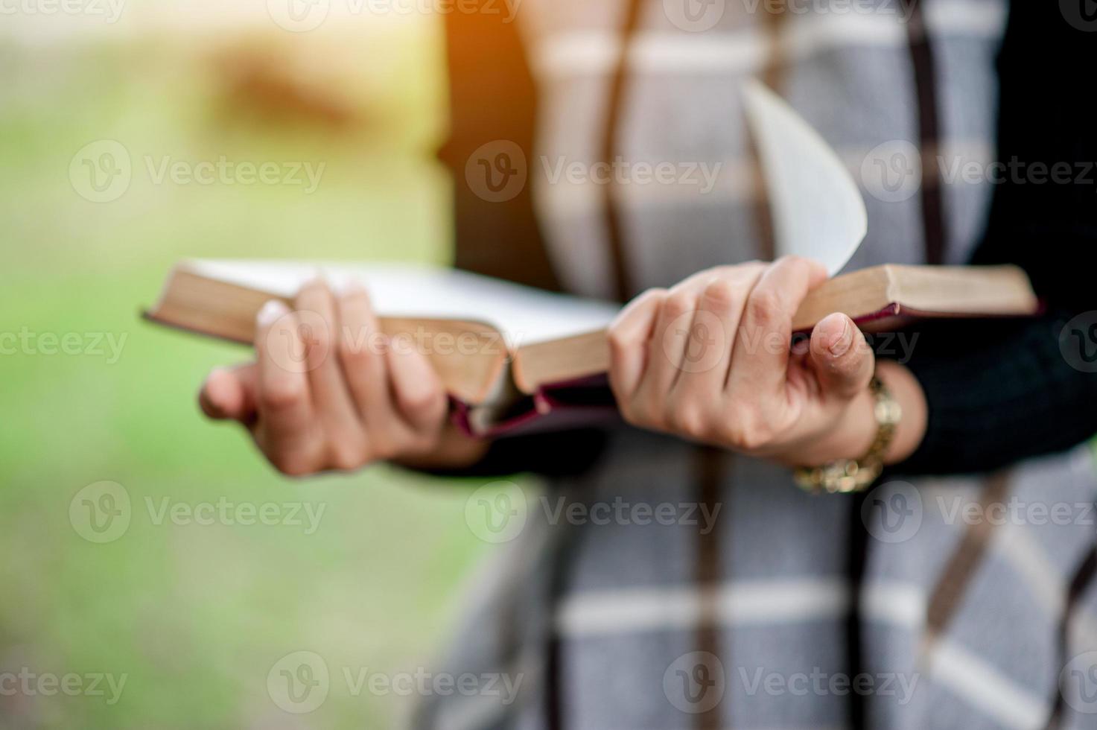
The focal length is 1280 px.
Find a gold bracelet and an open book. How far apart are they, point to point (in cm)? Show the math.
Gold bracelet: at (865, 463), depth ≈ 46.4 cm
Open book: at (567, 337), depth ≈ 42.4 cm
Gap across the image ≈ 11.8 cm
Depth gap = 46.4 - 42.4 = 4.0 cm
Straight-line distance = sqrt(gap across the image^2 + depth gap^2) = sqrt(11.8^2 + 4.0^2) = 12.5 cm
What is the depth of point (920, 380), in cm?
48.0
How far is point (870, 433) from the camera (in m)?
0.45
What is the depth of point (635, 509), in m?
0.55
